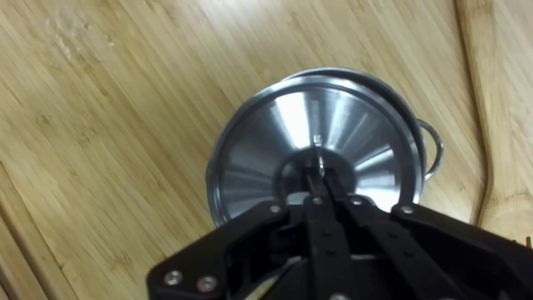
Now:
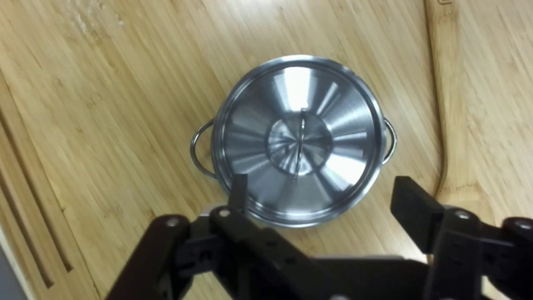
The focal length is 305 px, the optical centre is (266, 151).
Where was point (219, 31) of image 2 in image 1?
[226, 46]
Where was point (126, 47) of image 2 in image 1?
[120, 72]
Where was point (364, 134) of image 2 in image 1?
moved
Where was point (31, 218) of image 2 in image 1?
[24, 285]
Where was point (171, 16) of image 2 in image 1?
[169, 32]
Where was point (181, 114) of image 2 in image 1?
[190, 143]
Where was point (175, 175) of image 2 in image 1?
[189, 212]
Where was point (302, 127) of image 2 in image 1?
moved
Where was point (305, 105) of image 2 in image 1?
moved
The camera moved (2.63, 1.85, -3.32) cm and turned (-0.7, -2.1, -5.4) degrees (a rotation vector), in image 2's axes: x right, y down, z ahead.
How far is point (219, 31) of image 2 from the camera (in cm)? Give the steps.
In image 1: (226, 46)
Lens distortion: small
Corrected for the turn = (226, 46) rotated by (0.7, 2.1, 5.4) degrees = (247, 39)
Parallax in x = 247 - 219 = 28 px
Pixels from centre = 247 - 266 = -19 px
Depth = (focal length * move right - pixels from centre * move ahead) / parallax = (305 * 2.63 - (-19) * (-3.32)) / 28 = (802.15 - 63.08) / 28 = 739.07 / 28 = 26.4 cm
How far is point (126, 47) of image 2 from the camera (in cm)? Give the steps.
In image 1: (120, 72)
Lens distortion: small
Corrected for the turn = (120, 72) rotated by (0.7, 2.1, 5.4) degrees = (141, 57)
Parallax in x = 141 - 126 = 15 px
Pixels from centre = 141 - 266 = -125 px
Depth = (focal length * move right - pixels from centre * move ahead) / parallax = (305 * 2.63 - (-125) * (-3.32)) / 15 = (802.15 - 415) / 15 = 387.15 / 15 = 25.8 cm
